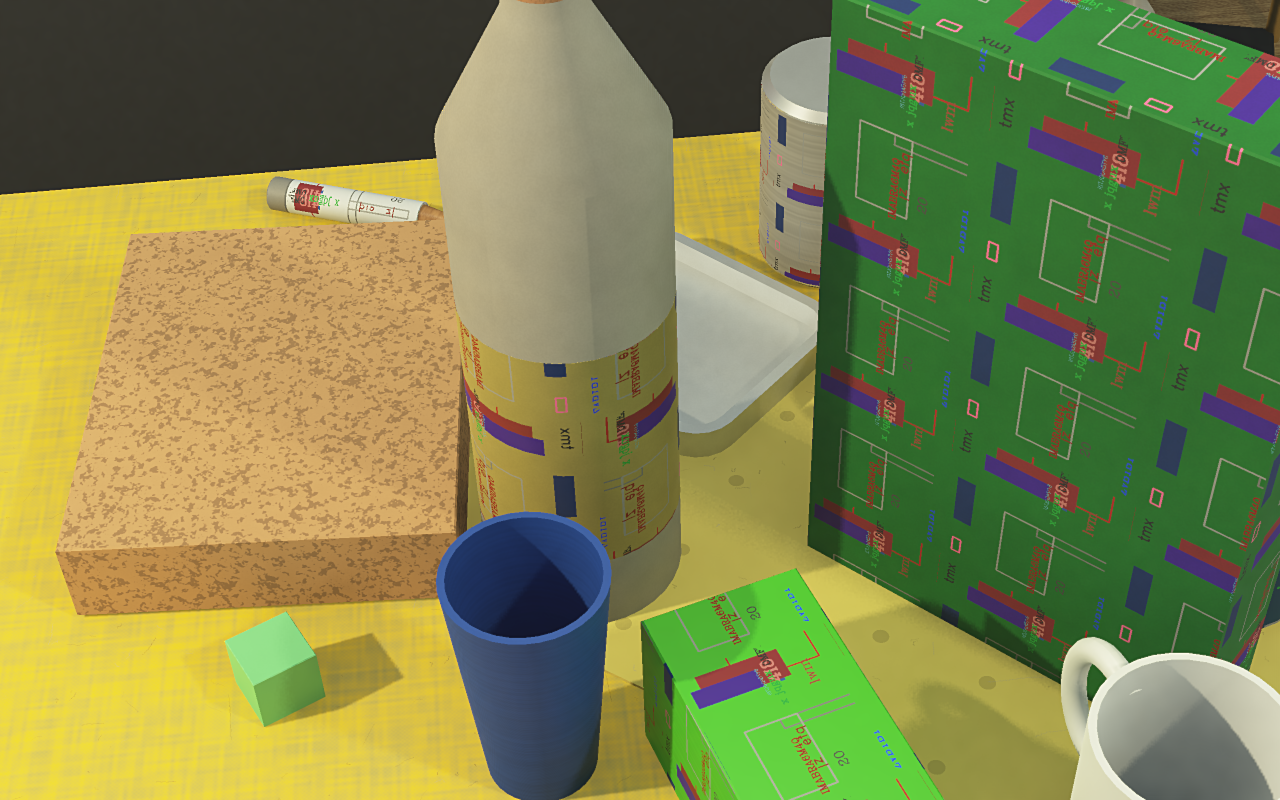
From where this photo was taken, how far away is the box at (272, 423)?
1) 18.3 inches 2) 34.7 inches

2)

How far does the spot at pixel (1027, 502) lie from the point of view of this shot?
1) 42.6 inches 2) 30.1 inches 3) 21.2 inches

2)

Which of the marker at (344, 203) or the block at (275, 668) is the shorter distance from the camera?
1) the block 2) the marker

1)

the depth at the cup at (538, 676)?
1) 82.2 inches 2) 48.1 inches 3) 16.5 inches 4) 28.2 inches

4)

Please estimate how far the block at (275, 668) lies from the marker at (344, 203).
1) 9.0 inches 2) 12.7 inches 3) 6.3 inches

2)

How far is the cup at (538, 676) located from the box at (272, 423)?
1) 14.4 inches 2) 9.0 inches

2)

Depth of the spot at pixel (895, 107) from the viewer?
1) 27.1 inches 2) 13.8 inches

1)

